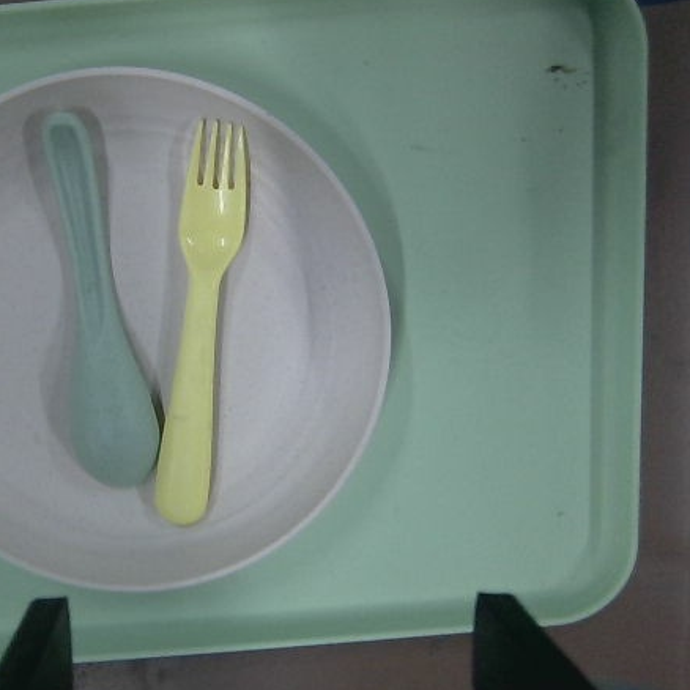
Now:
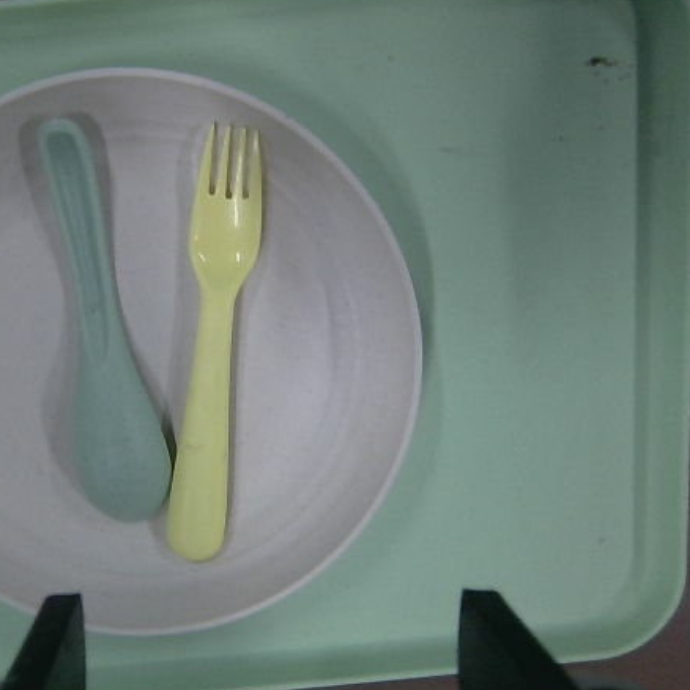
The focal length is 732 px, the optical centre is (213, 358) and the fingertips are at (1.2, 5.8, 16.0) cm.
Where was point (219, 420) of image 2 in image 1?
[204, 393]
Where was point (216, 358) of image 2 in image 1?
[202, 335]
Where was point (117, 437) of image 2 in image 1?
[110, 407]
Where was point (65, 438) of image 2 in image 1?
[62, 408]
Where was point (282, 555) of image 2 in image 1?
[262, 519]
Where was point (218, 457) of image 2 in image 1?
[202, 428]
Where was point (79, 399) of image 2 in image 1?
[75, 371]
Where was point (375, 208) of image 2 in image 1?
[349, 199]
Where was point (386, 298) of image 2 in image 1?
[359, 282]
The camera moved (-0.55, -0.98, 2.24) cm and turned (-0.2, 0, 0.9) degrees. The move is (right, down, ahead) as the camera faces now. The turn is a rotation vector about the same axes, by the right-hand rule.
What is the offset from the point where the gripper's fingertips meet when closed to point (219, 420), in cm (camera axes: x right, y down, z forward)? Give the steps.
Same point in image 1: (204, 393)
Lens distortion: small
Corrected for the turn = (204, 393) rotated by (0.2, 0, -0.9) degrees = (205, 391)
Disparity in y = 391 - 420 = -29 px
Pixels from centre = 391 - 358 = 33 px
Depth = (focal length · move down - pixels from centre · move ahead) / disparity = (732 · (-0.98) - 33 · 2.24) / (-29) = (-717.36 - 73.92) / (-29) = -791.28 / (-29) = 27.3 cm
Right of the camera = (x - centre x) · depth / focal length = (219 - 213) · 27.3 / 732 = 0.2 cm
Down from the camera = (y - centre y) · depth / focal length = (420 - 358) · 27.3 / 732 = 2.3 cm
Offset = (right, down, depth) - fingertips = (0.2, 2.3, 27.3) - (1.2, 5.8, 16.0) = (-1.0, -3.5, 11.3) cm
Between the fingers? no
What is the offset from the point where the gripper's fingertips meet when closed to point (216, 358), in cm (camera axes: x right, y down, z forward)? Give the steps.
Same point in image 1: (202, 335)
Lens distortion: small
Corrected for the turn = (202, 335) rotated by (0.2, 0, -0.9) degrees = (202, 333)
Disparity in y = 333 - 358 = -25 px
Pixels from centre = 333 - 358 = -25 px
Depth = (focal length · move down - pixels from centre · move ahead) / disparity = (732 · (-0.98) - (-25) · 2.24) / (-25) = (-717.36 - (-56)) / (-25) = -661.36 / (-25) = 26.5 cm
Right of the camera = (x - centre x) · depth / focal length = (216 - 213) · 26.5 / 732 = 0.1 cm
Down from the camera = (y - centre y) · depth / focal length = (358 - 358) · 26.5 / 732 = 0.0 cm
Offset = (right, down, depth) - fingertips = (0.1, 0.0, 26.5) - (1.2, 5.8, 16.0) = (-1.1, -5.8, 10.5) cm
Between the fingers? no
